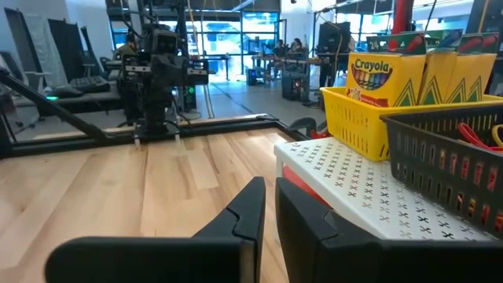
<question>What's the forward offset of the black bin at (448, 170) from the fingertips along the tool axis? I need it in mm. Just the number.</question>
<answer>48</answer>
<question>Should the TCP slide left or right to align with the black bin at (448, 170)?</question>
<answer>right</answer>
